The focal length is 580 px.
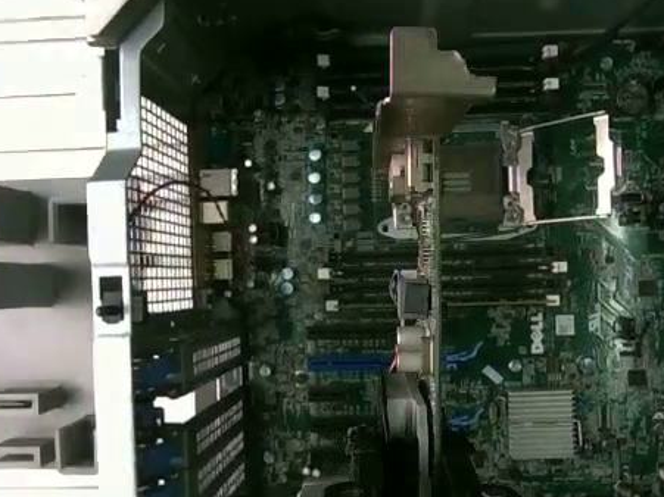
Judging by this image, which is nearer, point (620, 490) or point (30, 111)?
point (620, 490)

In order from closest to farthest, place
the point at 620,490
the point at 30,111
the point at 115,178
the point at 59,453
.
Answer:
the point at 115,178 → the point at 620,490 → the point at 59,453 → the point at 30,111

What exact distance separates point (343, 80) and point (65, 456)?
12.01 inches

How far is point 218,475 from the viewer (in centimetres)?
32.9

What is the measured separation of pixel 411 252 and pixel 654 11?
20.5cm

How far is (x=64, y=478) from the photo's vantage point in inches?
16.66

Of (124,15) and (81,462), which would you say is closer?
(124,15)

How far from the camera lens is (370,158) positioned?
1.268 feet

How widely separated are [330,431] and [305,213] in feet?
0.479

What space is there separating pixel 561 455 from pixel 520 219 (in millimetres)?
155

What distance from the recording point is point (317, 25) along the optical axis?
36.6 cm

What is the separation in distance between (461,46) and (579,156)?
0.106 metres

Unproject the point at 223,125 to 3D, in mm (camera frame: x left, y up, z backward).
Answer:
(71, 81, -397)

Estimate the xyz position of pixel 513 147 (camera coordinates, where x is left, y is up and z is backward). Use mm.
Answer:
(-117, 65, -368)

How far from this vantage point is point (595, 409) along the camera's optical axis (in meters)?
0.358

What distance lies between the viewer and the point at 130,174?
0.838 feet

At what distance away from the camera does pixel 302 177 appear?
392 mm

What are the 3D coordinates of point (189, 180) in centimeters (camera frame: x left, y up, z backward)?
(8.5, 4.1, -35.9)

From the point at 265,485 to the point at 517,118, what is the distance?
0.972 ft

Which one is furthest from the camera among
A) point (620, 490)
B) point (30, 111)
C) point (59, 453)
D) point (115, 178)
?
point (30, 111)

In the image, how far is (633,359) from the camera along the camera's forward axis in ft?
1.168

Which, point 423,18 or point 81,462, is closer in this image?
point 423,18

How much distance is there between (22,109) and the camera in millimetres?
444
